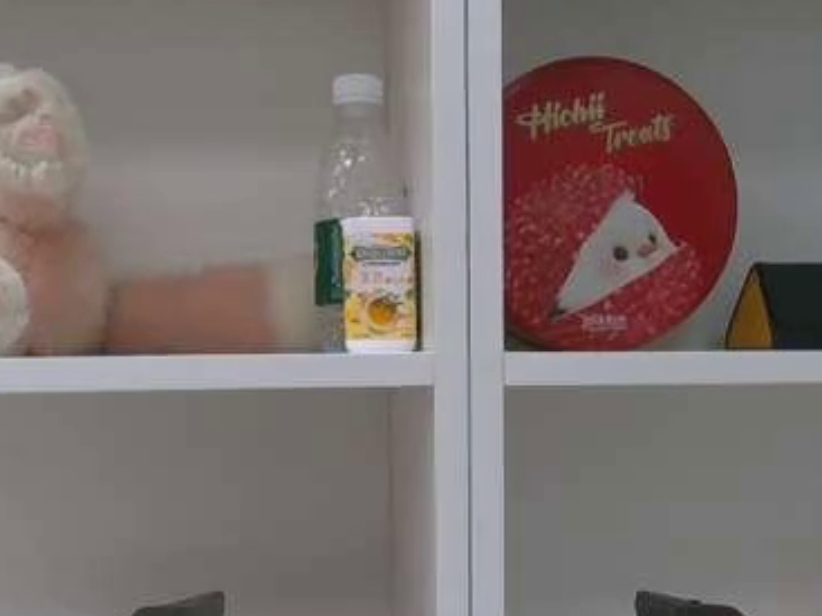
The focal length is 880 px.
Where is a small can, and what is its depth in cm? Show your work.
Position in the image: (379, 243)
Edge pixels: (343, 285), (415, 283)
Size in the image = √((415 - 343)² + (285 - 283)²) = 72 px
Actual size ≈ 4.1 cm
Depth = focal length × actual size / size in the image = 880 × 4.1 / 72 = 50.1 cm
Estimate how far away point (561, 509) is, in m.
0.73
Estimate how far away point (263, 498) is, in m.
0.71
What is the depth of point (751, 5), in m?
0.72
